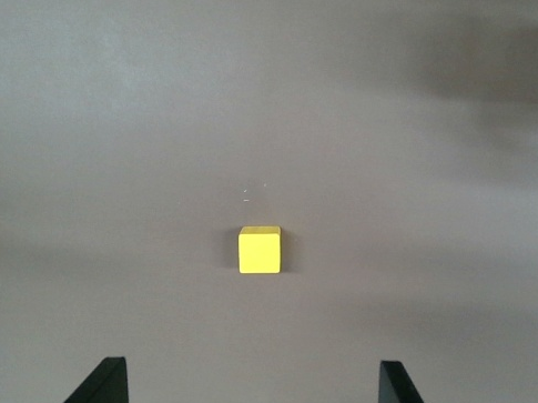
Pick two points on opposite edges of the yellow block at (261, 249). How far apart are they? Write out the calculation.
True size ≈ 4.8 cm
Opposite edges: (239, 249), (280, 249)
Apparent size = 280 - 239 = 41 px
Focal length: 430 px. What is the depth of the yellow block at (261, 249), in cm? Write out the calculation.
Depth = focal length · true size / apparent size = 430 · 4.8 / 41 = 50.3 cm
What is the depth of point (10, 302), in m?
0.595
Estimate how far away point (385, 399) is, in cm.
14.2
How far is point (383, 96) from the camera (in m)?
0.534
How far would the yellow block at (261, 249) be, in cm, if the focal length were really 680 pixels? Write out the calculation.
Depth = focal length · true size / apparent size = 680 · 4.8 / 41 = 79.6 cm
